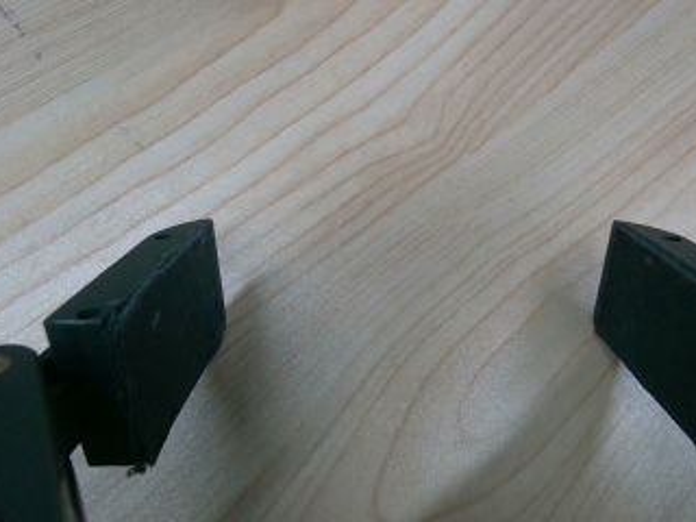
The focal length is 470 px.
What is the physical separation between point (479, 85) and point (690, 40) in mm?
66

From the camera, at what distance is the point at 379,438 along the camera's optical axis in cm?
9.1

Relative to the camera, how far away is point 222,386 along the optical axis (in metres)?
0.097

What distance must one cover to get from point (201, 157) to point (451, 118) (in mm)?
64

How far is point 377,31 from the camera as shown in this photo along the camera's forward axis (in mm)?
135

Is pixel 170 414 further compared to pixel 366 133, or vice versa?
pixel 366 133

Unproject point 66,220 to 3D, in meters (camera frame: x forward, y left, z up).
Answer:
(0.114, 0.065, 0.009)

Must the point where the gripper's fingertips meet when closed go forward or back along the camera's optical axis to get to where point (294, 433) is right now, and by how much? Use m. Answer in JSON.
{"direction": "back", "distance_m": 0.018}

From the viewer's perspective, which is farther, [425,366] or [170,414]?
[425,366]

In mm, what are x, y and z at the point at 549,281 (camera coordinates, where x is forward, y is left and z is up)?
(102, -45, -5)

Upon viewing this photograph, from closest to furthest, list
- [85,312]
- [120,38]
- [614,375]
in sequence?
[85,312] < [614,375] < [120,38]

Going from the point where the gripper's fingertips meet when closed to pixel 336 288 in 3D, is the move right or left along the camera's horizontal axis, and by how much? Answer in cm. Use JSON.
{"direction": "left", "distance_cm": 2.0}

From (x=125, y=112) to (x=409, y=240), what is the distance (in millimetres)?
82

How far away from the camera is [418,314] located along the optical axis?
0.331 feet

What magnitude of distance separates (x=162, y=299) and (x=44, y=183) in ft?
0.226

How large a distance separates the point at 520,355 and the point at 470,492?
0.029m

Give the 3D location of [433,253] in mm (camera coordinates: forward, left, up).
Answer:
(106, -20, 2)

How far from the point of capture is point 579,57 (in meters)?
0.128

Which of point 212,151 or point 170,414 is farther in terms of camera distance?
point 212,151

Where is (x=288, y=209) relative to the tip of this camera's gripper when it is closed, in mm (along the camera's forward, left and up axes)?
(2, 31, 14)

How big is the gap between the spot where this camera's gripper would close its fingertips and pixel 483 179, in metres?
0.028

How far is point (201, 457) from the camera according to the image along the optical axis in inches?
3.61

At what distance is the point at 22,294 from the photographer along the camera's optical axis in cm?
10.7

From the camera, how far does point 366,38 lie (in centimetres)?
13.4

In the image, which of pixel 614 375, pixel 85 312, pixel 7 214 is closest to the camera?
pixel 85 312

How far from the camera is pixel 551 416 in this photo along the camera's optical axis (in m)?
0.091

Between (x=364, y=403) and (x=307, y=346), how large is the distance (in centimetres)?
1.6
